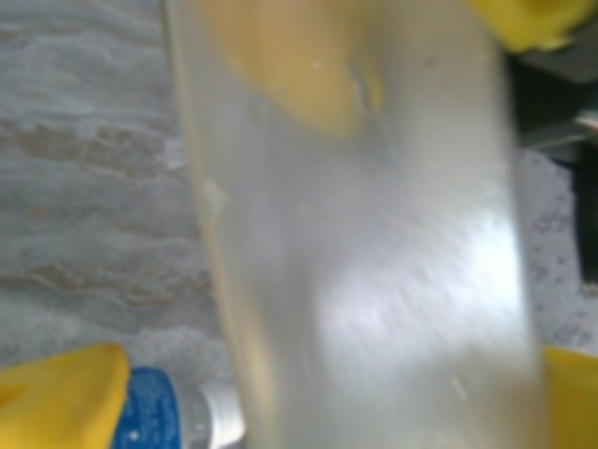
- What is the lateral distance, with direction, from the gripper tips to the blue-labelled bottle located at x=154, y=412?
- left 66 mm
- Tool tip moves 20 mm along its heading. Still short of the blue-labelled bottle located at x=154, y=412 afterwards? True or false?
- true
